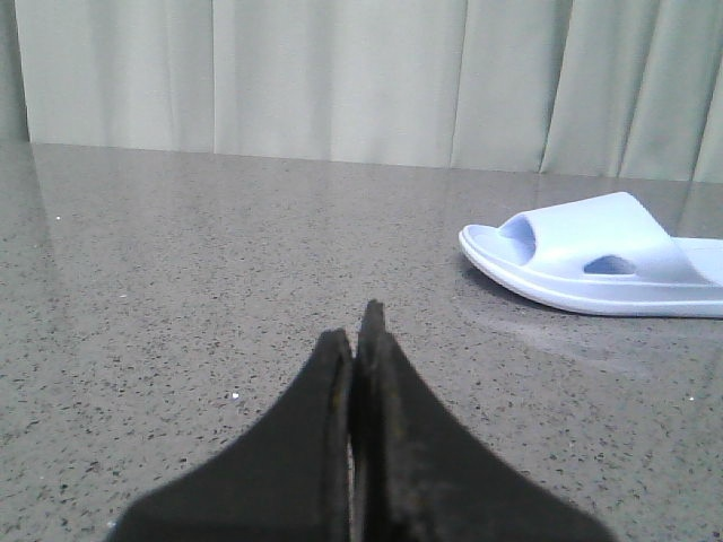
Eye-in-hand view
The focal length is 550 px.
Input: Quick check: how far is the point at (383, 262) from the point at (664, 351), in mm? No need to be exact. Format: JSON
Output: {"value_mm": 196}
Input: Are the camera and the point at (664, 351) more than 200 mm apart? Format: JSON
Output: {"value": true}
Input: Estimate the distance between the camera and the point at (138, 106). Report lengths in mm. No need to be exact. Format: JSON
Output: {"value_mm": 727}
